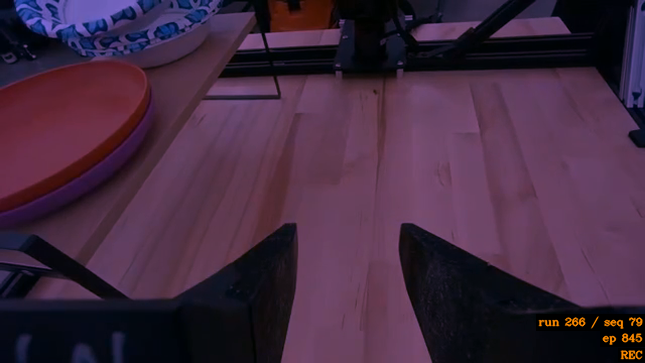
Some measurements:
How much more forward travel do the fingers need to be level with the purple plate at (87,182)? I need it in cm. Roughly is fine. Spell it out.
Thirteen centimetres.

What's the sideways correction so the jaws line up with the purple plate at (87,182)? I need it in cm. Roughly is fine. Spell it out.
Left: nineteen centimetres.

